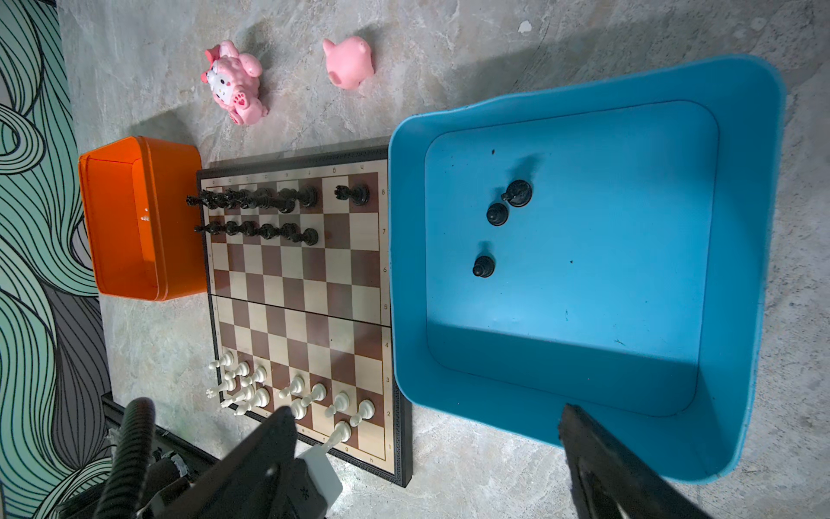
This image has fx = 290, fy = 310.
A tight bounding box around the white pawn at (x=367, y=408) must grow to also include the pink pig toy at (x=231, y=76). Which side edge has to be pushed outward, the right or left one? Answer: left
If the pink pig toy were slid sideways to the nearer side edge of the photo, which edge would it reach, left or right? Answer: left
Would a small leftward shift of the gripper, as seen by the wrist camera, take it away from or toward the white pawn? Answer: toward
